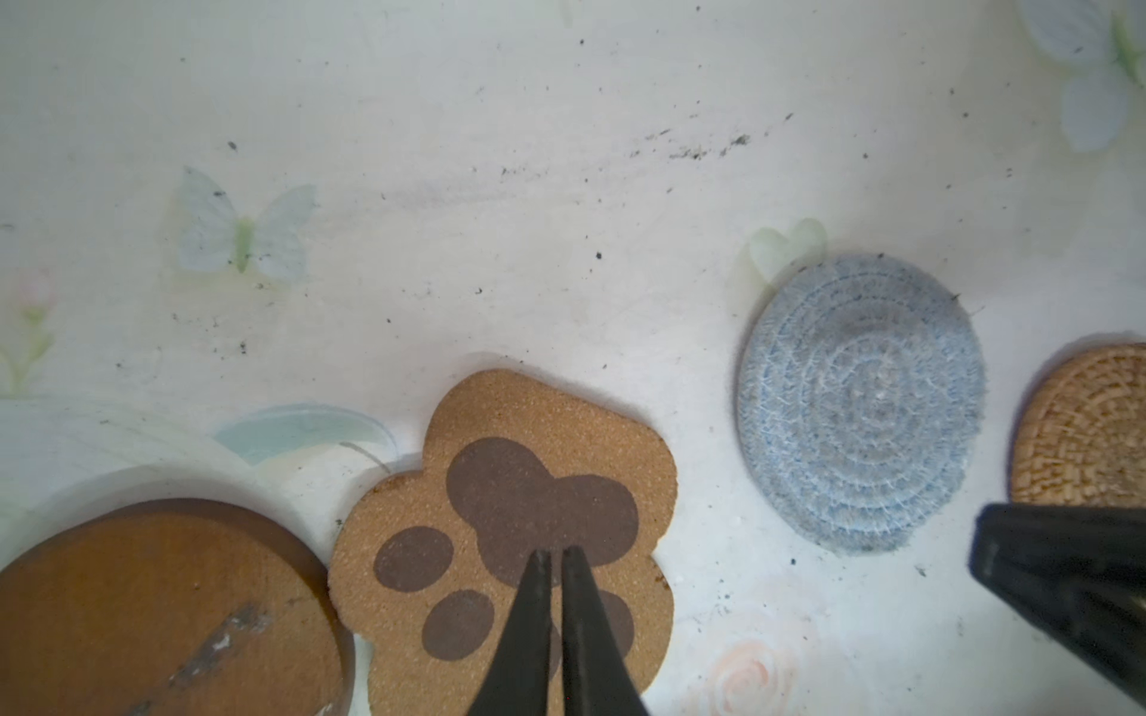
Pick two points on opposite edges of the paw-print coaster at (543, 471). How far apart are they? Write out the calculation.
Physical span ≈ 10.6 cm
Edge pixels: (338, 539), (654, 548)
Span in pixels = √((654 - 338)² + (548 - 539)²) = 316 px
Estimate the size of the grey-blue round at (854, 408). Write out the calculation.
Physical span ≈ 10.9 cm
Edge pixels: (812, 540), (903, 262)
Span in pixels = √((903 - 812)² + (540 - 262)²) = 293 px
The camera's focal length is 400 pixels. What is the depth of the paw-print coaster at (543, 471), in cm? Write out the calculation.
Depth = focal length × physical span / span in pixels = 400 × 10.6 / 316 = 13.4 cm
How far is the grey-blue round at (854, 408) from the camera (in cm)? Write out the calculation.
Depth = focal length × physical span / span in pixels = 400 × 10.9 / 293 = 14.9 cm
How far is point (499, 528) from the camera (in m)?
0.136
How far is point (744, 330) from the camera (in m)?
0.155
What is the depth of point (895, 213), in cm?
16.4
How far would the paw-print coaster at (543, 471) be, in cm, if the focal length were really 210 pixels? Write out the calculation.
Depth = focal length × physical span / span in pixels = 210 × 10.6 / 316 = 7.0 cm
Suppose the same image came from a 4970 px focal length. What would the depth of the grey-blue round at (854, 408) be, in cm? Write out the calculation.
Depth = focal length × physical span / span in pixels = 4970 × 10.9 / 293 = 184.9 cm
